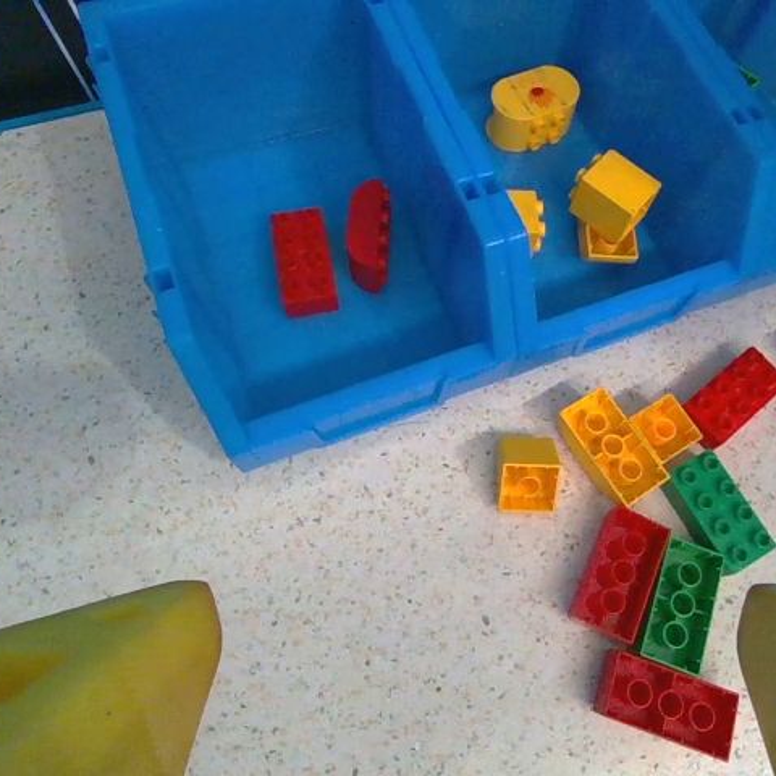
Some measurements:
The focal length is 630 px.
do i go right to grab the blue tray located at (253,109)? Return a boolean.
false
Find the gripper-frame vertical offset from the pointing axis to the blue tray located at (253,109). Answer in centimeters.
5.0 cm up
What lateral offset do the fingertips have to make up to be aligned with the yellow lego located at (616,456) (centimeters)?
7.8 cm right
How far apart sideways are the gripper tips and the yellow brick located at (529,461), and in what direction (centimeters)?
2.8 cm right
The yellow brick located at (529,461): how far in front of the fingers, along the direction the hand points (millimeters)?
approximately 216 mm
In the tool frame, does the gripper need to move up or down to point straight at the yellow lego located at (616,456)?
down
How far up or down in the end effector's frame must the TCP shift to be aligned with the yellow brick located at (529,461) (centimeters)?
11.6 cm down
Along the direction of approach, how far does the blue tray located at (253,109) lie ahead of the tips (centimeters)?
approximately 36.3 cm
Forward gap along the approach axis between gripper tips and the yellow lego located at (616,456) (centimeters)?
approximately 22.8 cm
